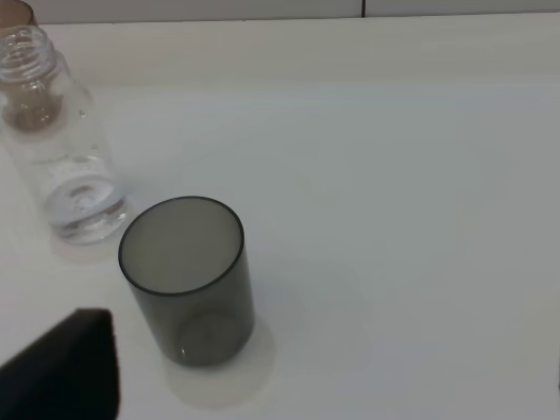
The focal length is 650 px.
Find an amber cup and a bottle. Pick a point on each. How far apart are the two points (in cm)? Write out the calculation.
Amber cup: pixel (5, 15), depth ~ 53.3 cm
Bottle: pixel (52, 158), depth ~ 42.1 cm
Gap across the image ~ 14.6 cm
Depth gap = 53.3 - 42.1 = 11.2 cm
Total distance = sqrt(gap across the image**2 + depth gap**2) = sqrt(14.6**2 + 11.2**2) = 18.4 cm
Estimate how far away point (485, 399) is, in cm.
37.5
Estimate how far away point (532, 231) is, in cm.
46.2
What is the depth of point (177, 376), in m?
0.388
